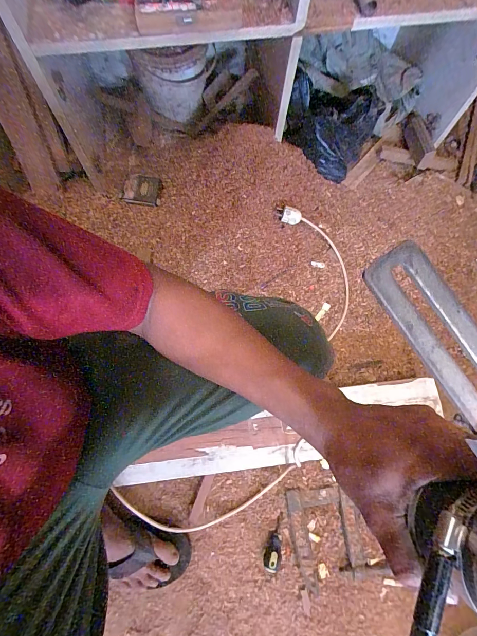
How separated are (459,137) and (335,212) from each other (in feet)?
1.638

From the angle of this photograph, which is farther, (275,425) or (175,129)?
(175,129)

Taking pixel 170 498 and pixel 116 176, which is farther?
pixel 116 176

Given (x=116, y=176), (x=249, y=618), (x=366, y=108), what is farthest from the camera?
(x=116, y=176)

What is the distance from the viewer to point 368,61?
85.1 centimetres

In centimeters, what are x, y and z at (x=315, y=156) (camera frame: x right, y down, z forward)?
(19.5, -40.6, 80.8)

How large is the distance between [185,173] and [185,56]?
23.9 cm

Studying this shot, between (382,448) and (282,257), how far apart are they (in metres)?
0.602

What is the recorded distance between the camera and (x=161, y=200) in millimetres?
817

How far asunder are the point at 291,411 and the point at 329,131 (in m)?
0.739

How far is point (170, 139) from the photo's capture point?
90.6cm

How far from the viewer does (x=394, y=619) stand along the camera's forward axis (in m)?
0.605

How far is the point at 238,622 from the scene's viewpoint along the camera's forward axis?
1.971ft

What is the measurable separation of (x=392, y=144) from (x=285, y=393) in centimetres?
92.8

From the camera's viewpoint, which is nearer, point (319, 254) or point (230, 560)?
point (230, 560)

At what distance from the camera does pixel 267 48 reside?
2.058ft

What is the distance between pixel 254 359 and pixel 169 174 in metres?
0.704

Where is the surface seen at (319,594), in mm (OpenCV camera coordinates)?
(155, 526, 610)

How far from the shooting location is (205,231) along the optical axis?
30.52 inches

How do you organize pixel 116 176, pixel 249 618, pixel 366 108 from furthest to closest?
pixel 116 176, pixel 366 108, pixel 249 618

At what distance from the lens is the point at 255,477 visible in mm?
660

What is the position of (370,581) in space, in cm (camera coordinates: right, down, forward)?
(25.4, 50.7, 61.7)

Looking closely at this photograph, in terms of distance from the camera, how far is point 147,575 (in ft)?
1.926
